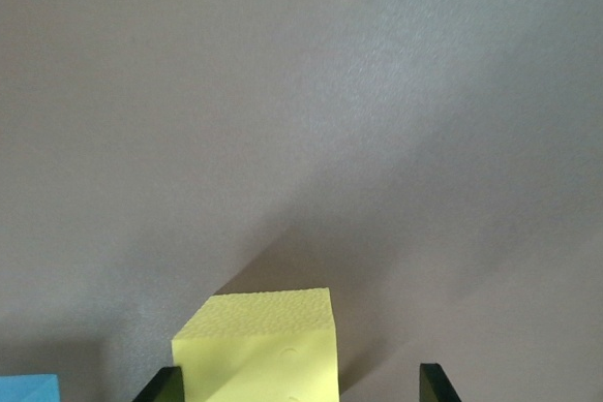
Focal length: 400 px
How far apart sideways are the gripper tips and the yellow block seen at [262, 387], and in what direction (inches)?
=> left: 0.5 inches
